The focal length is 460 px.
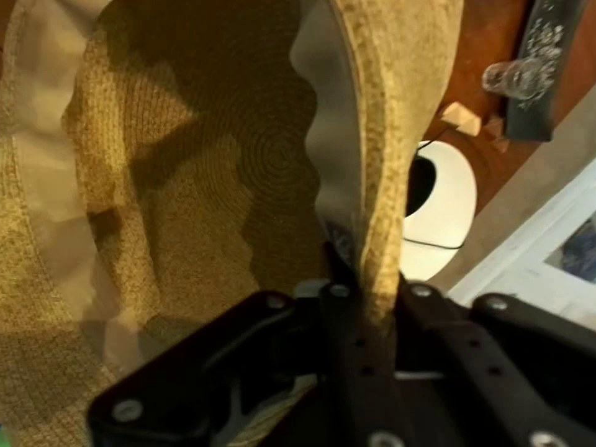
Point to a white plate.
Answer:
(449, 208)

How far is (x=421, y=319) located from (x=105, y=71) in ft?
0.56

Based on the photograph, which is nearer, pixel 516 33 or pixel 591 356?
pixel 591 356

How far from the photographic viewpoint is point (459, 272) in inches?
80.38

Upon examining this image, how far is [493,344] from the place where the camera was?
100 mm

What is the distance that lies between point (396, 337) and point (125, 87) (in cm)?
16.2

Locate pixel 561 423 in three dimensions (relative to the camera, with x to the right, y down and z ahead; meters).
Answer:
(0.042, 0.032, 0.076)

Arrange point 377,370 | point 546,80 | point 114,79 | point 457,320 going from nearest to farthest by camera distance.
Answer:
point 377,370
point 457,320
point 114,79
point 546,80

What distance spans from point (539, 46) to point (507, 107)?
9.4 cm

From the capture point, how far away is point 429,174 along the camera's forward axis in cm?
68.1

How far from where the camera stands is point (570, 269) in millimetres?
1924

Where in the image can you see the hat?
[215,155]

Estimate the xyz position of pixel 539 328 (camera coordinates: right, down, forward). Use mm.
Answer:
(58, 25, 113)

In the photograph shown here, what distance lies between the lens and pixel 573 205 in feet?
6.94

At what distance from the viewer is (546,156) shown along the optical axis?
80.58 inches

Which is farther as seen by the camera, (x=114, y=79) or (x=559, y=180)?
(x=559, y=180)

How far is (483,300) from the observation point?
0.12 m

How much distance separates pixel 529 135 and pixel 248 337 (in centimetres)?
77.4

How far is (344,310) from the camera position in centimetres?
11.8
